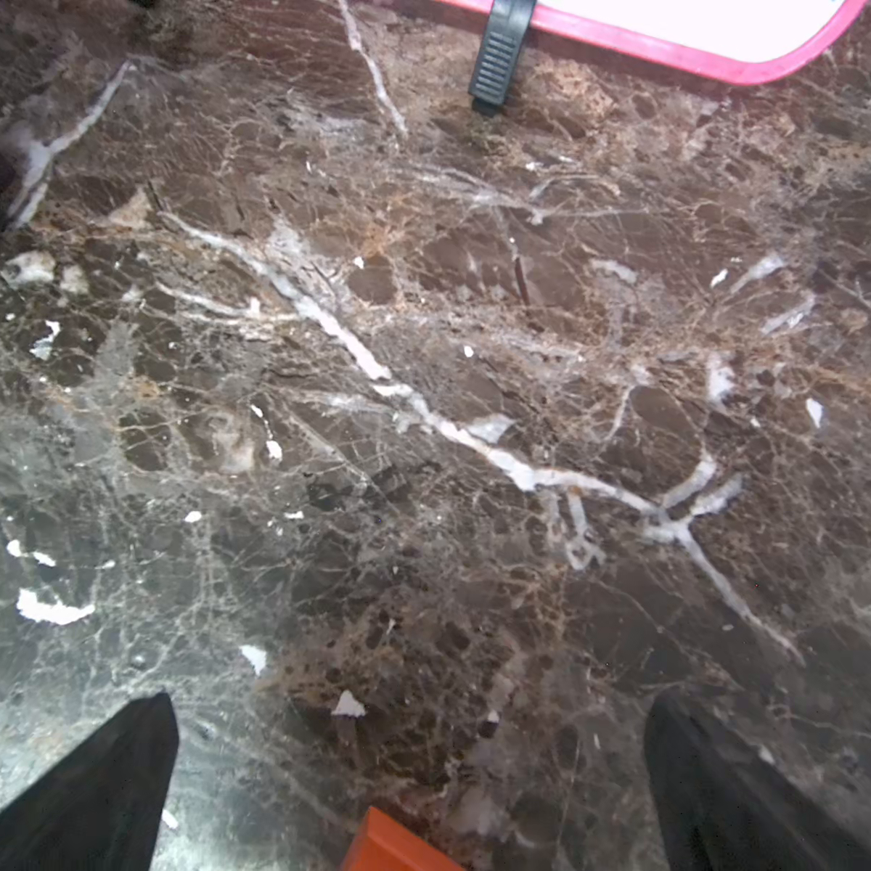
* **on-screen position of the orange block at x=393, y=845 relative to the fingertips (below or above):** below
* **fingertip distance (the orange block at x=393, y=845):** 4.0 centimetres
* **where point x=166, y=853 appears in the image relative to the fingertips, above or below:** below
